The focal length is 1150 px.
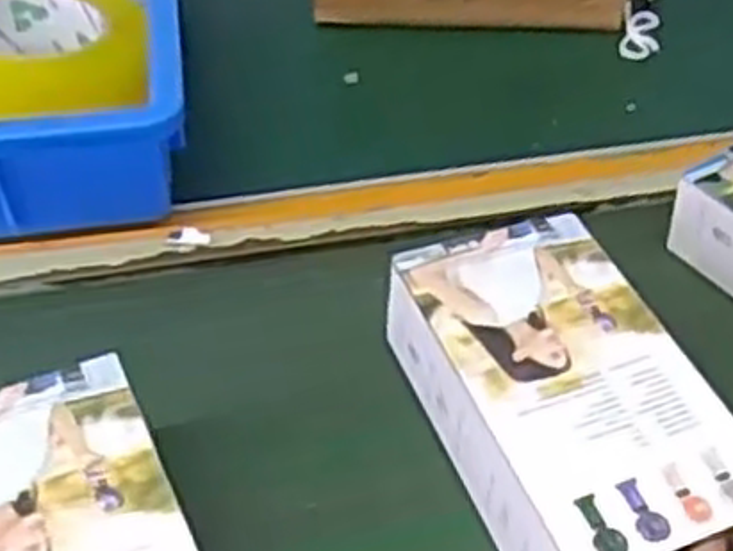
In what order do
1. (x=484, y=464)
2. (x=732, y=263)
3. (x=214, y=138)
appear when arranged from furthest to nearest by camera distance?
(x=214, y=138) → (x=732, y=263) → (x=484, y=464)

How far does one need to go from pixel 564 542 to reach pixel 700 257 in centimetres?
22.6

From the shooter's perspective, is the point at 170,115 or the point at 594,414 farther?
the point at 170,115

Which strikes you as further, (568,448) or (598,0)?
(598,0)

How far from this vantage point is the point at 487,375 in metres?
0.481

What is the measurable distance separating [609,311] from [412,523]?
0.421 ft

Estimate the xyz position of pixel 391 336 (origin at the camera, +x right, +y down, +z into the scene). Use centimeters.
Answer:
(1.2, 2.9, 55.3)

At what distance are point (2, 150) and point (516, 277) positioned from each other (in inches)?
10.15

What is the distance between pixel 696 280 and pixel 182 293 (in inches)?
10.55

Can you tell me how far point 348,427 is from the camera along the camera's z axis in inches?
21.18

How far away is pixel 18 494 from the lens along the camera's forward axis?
0.451m

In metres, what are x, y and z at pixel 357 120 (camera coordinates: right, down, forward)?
(-0.004, -0.093, 0.715)

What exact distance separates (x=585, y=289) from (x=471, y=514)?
0.377ft

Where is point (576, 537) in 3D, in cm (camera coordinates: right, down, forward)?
(7.9, 9.9, 42.2)

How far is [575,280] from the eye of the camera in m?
0.522

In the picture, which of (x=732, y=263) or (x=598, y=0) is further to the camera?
(x=598, y=0)

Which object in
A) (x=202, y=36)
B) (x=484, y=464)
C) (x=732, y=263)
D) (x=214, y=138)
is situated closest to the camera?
(x=484, y=464)

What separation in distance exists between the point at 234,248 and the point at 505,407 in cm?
21.0

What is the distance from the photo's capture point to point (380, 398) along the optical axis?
0.548 meters

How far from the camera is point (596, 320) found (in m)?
0.504

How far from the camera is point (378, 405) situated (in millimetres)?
546

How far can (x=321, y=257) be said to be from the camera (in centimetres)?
62.1

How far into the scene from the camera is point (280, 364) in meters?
0.568
